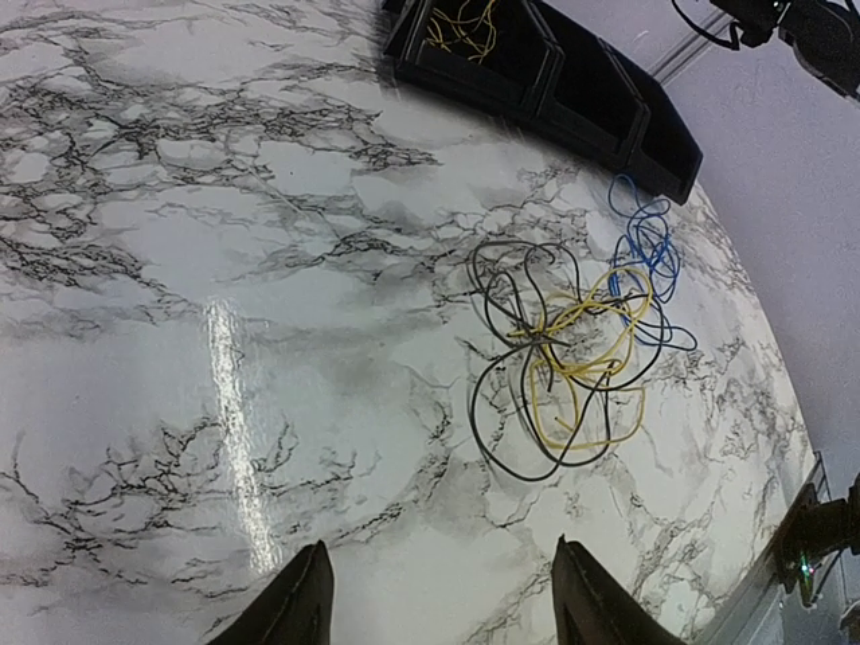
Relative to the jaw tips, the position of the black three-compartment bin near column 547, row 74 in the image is higher.
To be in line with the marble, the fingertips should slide 0.085 meters left.
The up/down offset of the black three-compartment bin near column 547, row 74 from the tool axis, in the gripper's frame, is 0.143 meters up.
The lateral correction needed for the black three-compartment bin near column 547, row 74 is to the right.
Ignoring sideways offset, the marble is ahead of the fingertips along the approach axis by 0.104 meters.
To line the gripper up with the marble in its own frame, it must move 0.006 meters up.
